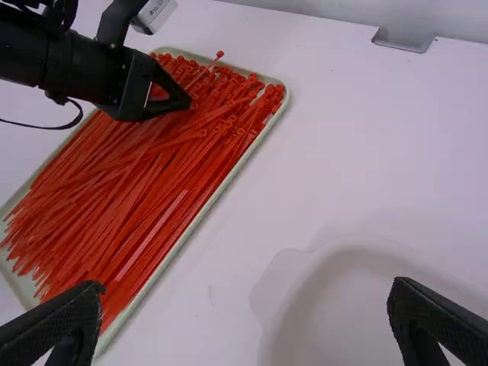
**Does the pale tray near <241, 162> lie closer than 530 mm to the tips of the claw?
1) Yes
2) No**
1)

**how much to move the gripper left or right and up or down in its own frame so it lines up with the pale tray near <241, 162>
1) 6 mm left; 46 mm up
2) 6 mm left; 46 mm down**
2)

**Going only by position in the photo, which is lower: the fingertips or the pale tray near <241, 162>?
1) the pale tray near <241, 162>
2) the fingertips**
2)

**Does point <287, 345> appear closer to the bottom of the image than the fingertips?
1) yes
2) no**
1)

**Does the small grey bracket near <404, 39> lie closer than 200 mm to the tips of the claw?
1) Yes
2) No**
2)

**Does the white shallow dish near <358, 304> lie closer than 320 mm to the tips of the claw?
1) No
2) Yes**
2)

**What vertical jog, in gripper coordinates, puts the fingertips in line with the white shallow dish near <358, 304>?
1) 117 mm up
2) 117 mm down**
2)

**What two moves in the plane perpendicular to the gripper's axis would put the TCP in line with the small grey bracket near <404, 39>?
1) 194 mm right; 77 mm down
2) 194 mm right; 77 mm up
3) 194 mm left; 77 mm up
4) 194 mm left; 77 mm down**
2)

